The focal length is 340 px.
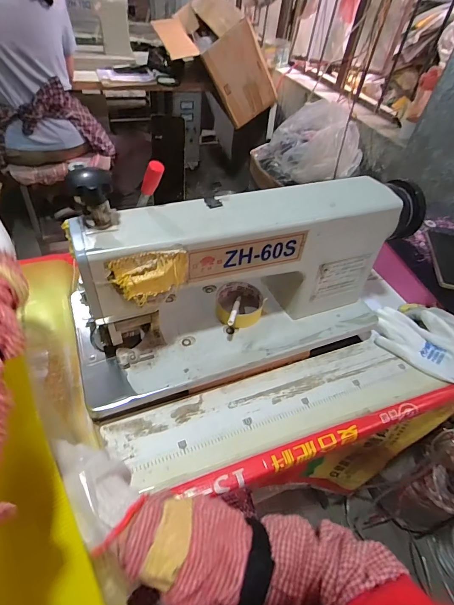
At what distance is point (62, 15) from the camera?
49.53 inches

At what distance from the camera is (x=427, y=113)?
110.3cm

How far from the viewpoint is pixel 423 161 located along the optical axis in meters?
1.167

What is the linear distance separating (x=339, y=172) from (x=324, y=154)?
129 mm

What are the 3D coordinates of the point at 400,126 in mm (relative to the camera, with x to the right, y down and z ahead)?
(669, -677, 1301)

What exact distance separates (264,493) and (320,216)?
81.0cm

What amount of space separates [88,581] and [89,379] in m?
0.260

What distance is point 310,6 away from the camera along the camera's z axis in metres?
1.638

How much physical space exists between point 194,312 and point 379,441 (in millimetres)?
491

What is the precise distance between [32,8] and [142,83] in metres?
0.557

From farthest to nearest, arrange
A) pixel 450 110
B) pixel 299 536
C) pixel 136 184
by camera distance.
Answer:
pixel 136 184
pixel 450 110
pixel 299 536

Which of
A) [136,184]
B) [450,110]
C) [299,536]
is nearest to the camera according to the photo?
[299,536]

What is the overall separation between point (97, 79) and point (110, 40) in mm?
252

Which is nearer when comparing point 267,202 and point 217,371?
point 267,202

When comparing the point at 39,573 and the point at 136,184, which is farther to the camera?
the point at 136,184

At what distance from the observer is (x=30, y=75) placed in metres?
1.218

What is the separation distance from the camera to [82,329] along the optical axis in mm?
525

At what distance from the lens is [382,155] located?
1.286m

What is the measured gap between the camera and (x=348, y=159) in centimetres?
132.7

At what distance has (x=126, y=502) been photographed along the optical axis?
289 millimetres

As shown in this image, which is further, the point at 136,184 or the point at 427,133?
the point at 136,184

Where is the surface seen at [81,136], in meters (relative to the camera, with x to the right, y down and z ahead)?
(-0.598, -0.683, 1.390)

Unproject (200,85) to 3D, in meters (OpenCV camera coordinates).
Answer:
(-0.143, -1.151, 1.792)
